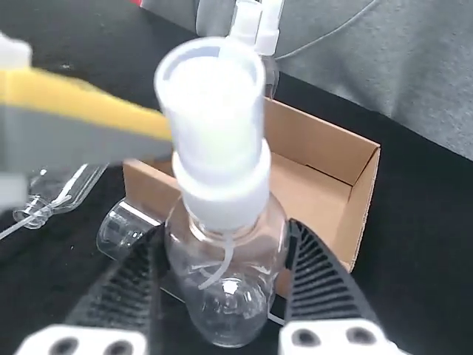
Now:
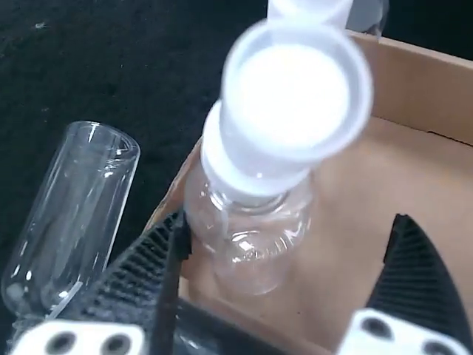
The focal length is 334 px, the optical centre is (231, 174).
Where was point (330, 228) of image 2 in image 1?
hidden
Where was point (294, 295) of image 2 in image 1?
hidden
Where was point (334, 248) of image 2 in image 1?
hidden
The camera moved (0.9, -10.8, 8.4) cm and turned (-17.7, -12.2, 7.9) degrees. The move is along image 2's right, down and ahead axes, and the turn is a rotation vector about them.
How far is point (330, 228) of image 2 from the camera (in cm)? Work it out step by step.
Same point in image 1: hidden, so can't triangulate
Depth ≈ 19.0 cm
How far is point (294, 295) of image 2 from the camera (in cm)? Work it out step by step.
Same point in image 1: hidden, so can't triangulate
Depth ≈ 17.5 cm
